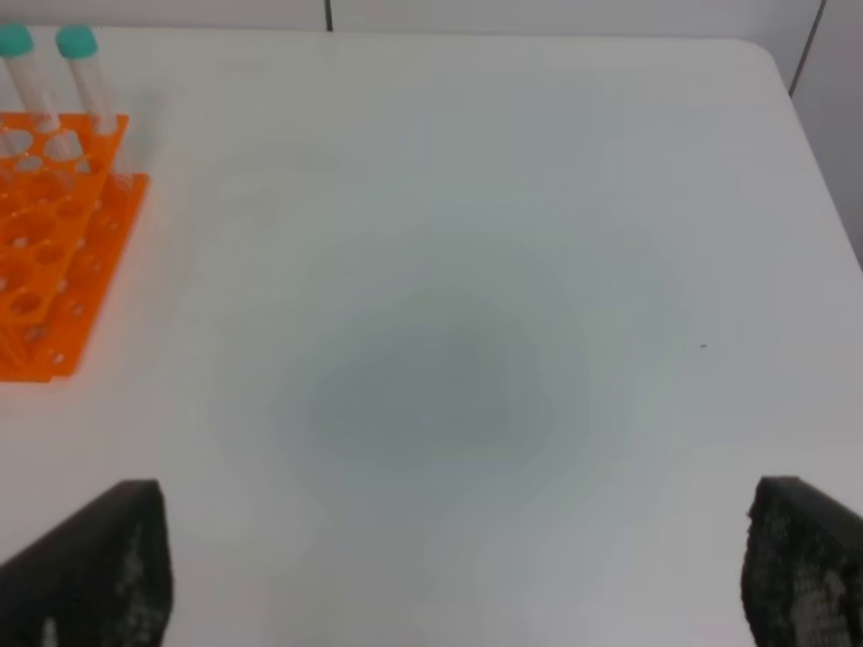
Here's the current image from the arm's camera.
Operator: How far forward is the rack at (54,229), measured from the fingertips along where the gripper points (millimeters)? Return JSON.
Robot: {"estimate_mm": 332}
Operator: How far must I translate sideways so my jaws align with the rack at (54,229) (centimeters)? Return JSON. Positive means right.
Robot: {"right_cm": -19.4}
